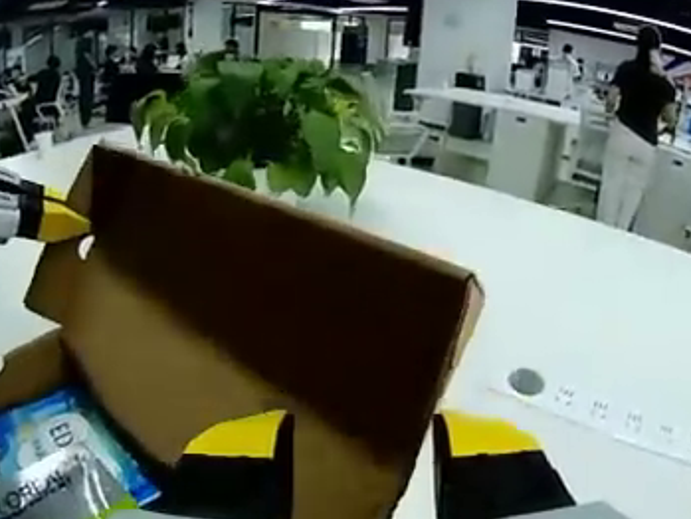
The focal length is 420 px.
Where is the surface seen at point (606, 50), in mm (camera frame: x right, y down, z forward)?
(3855, -3035, 4707)

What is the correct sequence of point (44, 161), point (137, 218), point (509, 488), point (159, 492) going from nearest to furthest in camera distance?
point (509, 488), point (159, 492), point (137, 218), point (44, 161)

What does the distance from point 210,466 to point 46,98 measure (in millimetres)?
5920

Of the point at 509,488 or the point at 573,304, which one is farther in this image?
the point at 573,304

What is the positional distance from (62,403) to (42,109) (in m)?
5.433

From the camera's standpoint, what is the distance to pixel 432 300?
139 mm

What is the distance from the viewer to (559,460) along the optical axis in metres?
0.301

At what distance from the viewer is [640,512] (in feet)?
0.775

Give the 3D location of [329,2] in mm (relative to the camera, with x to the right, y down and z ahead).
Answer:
(-263, -3762, 5320)

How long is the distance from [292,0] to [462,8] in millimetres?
2527

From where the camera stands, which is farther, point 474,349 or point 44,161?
point 44,161

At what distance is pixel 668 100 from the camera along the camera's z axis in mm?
1775

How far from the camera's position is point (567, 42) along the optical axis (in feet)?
16.446

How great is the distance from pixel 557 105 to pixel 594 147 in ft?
8.042

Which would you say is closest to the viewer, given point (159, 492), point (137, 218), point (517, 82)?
point (159, 492)

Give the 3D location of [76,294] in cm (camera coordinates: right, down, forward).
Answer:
(-21.7, 3.1, 28.6)

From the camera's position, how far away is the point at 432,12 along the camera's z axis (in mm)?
4828

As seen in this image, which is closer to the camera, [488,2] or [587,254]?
[587,254]

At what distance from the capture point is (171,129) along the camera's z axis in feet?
1.706

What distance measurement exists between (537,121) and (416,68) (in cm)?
311.4

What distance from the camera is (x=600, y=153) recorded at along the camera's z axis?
2.359 meters

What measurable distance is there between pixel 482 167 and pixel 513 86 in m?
1.761

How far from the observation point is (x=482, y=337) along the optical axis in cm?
45.9
